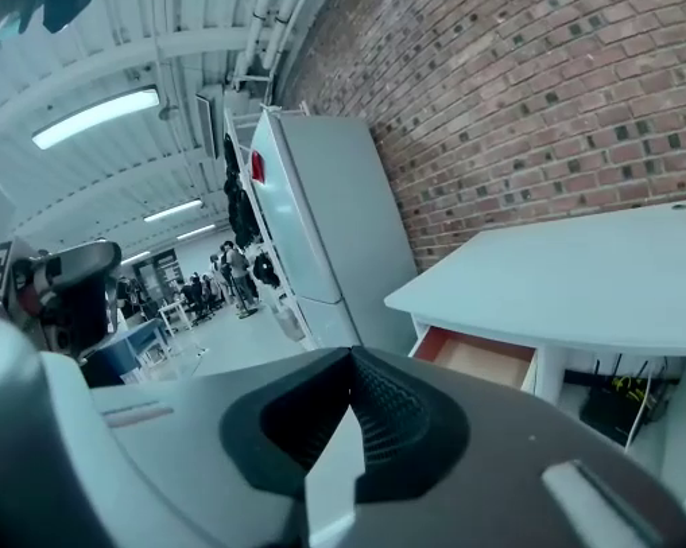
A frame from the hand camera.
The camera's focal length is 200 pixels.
Input: In terms of depth, which comes first from the camera: pixel [471, 294] or pixel [386, 226]?
A: pixel [386, 226] B: pixel [471, 294]
Output: B
Input: Please determine whether pixel [177, 276] is closer to the camera than pixel [468, 358].
A: No B: Yes
Output: A
Input: Is pixel [473, 205] less than 0.6 metres out from the lens?
A: Yes B: No
Output: B
Input: is pixel [431, 354] more distant from the lens than pixel [267, 203]
A: No B: Yes
Output: A
Input: Estimate the real-world distance between pixel [471, 294] and pixel [431, 354].
A: 0.150 metres B: 0.053 metres C: 0.089 metres D: 0.252 metres
Output: D
